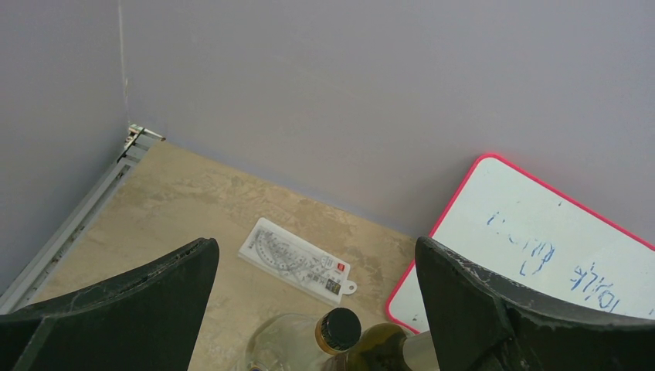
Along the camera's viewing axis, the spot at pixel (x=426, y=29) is 385mm out.
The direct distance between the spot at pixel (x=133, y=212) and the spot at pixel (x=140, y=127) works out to 176mm.
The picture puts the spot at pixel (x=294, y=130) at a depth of 522mm.
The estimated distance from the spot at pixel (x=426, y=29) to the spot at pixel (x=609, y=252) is 430mm.
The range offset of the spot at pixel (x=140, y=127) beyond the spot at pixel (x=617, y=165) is 106mm.
